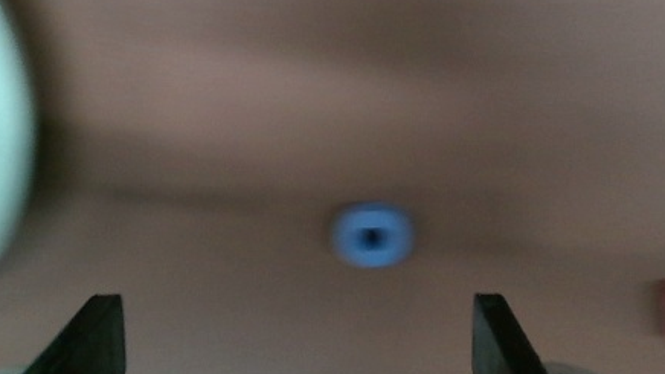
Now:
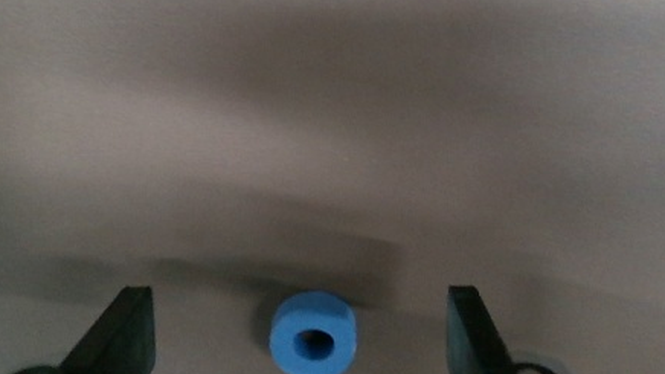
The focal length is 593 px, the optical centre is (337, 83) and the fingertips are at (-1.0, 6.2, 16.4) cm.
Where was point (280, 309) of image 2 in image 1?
[343, 215]
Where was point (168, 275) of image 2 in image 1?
[258, 192]
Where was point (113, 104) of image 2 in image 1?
[219, 65]
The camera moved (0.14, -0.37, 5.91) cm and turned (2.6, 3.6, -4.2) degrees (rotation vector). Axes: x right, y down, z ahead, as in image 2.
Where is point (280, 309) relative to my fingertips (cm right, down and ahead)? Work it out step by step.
In image 1: (343, 215)
Lens distortion: small
Without the rotation = (343, 215) rotated by (-2.6, -3.6, 4.2) degrees = (295, 243)
Shift in y = 243 - 309 = -66 px
Pixels from centre = 243 - 83 = 160 px
Depth = (focal length * move down - pixels from centre * move ahead) / shift = (593 * (-0.37) - 160 * 5.91) / (-66) = (-219.41 - 945.6) / (-66) = -1165.01 / (-66) = 17.7 cm
Right of the camera = (x - centre x) * depth / focal length = (280 - 337) * 17.7 / 593 = -1.7 cm
Down from the camera = (y - centre y) * depth / focal length = (309 - 83) * 17.7 / 593 = 6.7 cm
Offset = (right, down, depth) - fingertips = (-1.7, 6.7, 17.7) - (-1.0, 6.2, 16.4) = (-0.7, 0.5, 1.3) cm
Would the fingertips close on that exact spot? maybe
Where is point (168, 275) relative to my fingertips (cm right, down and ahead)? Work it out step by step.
In image 1: (258, 192)
Lens distortion: small
Without the rotation = (258, 192) rotated by (-2.6, -3.6, 4.2) degrees = (210, 214)
Shift in y = 214 - 275 = -61 px
Pixels from centre = 214 - 83 = 131 px
Depth = (focal length * move down - pixels from centre * move ahead) / shift = (593 * (-0.37) - 131 * 5.91) / (-61) = (-219.41 - 774.21) / (-61) = -993.62 / (-61) = 16.3 cm
Right of the camera = (x - centre x) * depth / focal length = (168 - 337) * 16.3 / 593 = -4.6 cm
Down from the camera = (y - centre y) * depth / focal length = (275 - 83) * 16.3 / 593 = 5.3 cm
Offset = (right, down, depth) - fingertips = (-4.6, 5.3, 16.3) - (-1.0, 6.2, 16.4) = (-3.6, -0.9, -0.1) cm
Would the fingertips close on that exact spot? maybe
